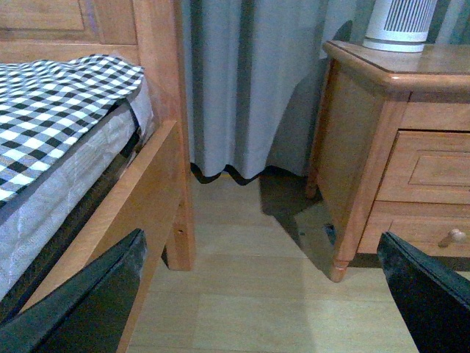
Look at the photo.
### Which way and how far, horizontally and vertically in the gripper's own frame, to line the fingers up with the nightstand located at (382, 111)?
Move 221 mm to the right and 63 mm down.

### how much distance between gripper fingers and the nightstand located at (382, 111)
I'd put it at 432 mm.

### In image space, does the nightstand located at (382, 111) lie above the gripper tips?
Yes.

